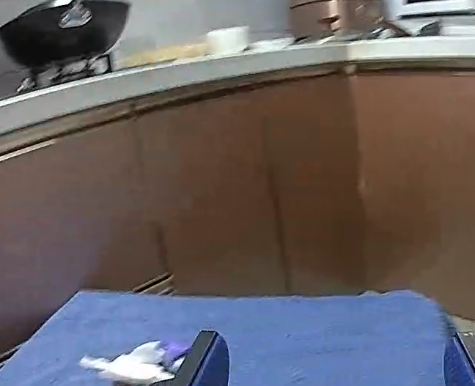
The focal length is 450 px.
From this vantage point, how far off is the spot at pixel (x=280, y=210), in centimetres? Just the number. 102.1
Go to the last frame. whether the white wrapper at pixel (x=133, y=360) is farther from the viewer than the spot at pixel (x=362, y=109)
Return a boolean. False
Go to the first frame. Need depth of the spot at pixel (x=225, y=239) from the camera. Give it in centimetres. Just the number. 93.6
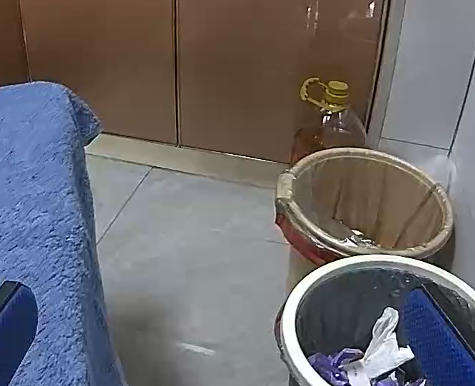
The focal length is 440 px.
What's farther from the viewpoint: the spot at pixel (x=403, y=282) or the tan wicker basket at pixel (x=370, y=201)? tan wicker basket at pixel (x=370, y=201)
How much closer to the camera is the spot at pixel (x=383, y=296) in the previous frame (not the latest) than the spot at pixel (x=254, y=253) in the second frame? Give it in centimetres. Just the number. 38.3
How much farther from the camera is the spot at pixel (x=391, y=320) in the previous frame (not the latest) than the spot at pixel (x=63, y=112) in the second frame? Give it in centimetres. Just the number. 6.6
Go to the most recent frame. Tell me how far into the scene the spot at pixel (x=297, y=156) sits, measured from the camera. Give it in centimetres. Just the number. 88.5
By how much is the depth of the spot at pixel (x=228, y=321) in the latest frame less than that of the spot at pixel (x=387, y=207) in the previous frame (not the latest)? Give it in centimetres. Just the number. 33.6
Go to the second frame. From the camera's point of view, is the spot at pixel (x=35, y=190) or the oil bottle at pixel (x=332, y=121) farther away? oil bottle at pixel (x=332, y=121)
